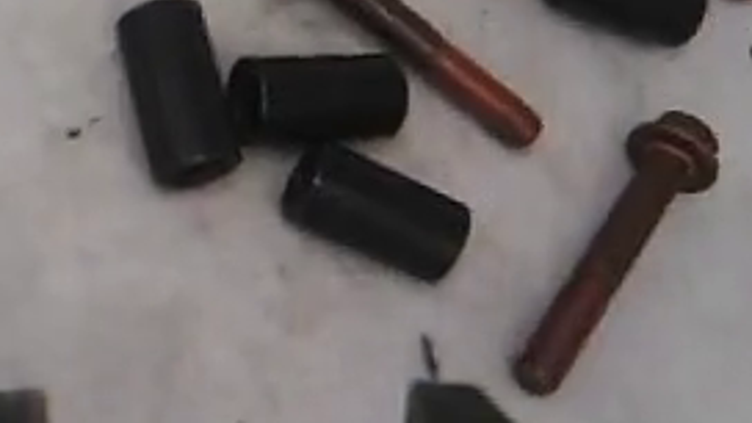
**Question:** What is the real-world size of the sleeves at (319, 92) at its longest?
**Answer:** 32 millimeters

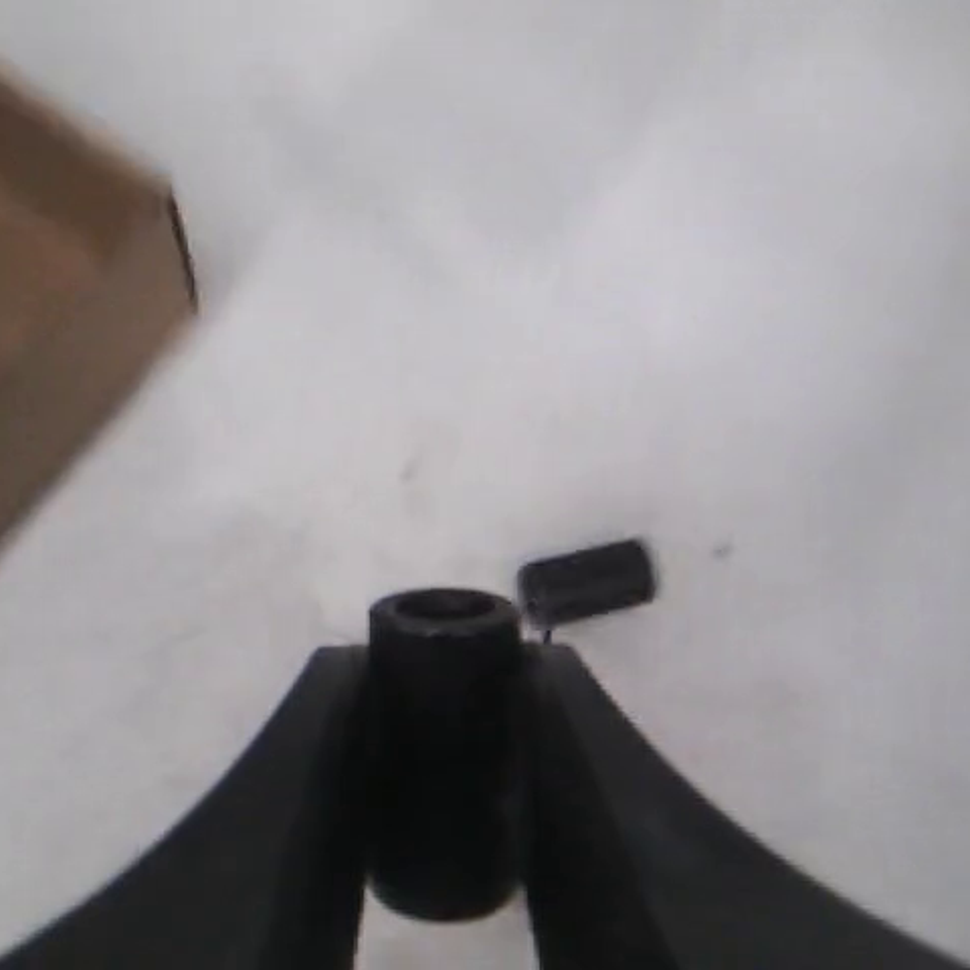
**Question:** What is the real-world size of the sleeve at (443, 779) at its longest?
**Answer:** 35 millimeters

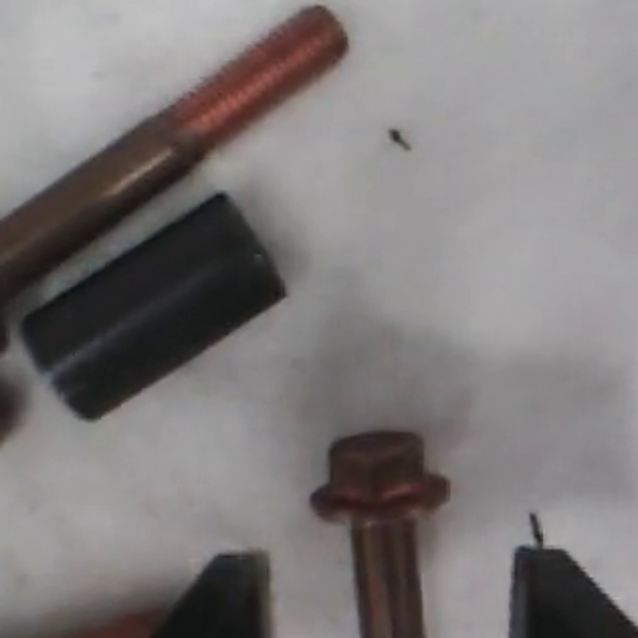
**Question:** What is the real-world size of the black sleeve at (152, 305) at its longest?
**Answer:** 33 millimeters

